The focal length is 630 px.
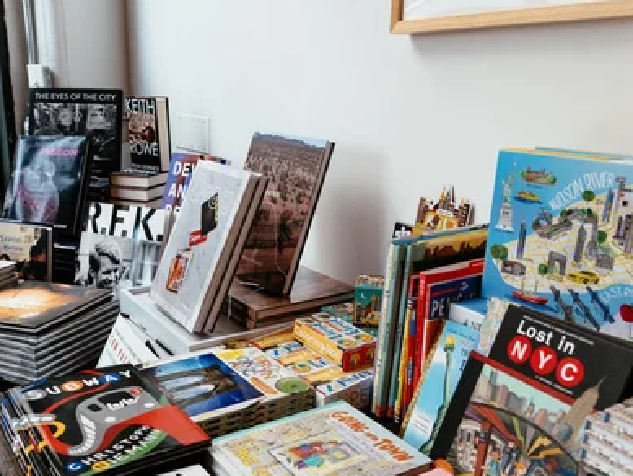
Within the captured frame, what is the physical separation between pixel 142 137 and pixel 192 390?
44.0 inches

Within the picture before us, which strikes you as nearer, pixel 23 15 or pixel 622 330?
pixel 622 330

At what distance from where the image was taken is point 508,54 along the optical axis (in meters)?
1.17

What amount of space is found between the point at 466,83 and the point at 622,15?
0.32 m

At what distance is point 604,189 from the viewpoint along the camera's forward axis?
2.98 ft

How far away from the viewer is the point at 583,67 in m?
1.07

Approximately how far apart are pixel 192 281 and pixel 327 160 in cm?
39

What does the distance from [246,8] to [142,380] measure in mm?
1118

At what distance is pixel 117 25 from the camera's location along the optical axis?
89.3 inches

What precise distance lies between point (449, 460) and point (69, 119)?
1.58m

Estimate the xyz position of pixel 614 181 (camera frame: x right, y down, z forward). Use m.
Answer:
(0.41, -0.08, 0.90)

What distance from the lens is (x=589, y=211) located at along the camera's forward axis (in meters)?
0.92

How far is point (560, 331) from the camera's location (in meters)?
0.82

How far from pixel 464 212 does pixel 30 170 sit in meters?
1.31

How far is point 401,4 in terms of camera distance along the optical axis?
130 cm

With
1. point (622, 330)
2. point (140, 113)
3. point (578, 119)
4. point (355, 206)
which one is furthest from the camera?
point (140, 113)

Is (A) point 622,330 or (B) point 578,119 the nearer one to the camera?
(A) point 622,330

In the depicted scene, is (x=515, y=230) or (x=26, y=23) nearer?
(x=515, y=230)

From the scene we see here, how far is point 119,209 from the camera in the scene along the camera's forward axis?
5.59ft

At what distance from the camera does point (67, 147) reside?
1812mm

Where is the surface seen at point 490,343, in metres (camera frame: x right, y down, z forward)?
(0.24, 0.15, 0.90)

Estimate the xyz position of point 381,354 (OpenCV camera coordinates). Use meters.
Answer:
(0.11, 0.20, 1.06)

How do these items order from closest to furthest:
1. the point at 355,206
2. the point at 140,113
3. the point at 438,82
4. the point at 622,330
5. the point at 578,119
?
the point at 622,330 → the point at 578,119 → the point at 438,82 → the point at 355,206 → the point at 140,113
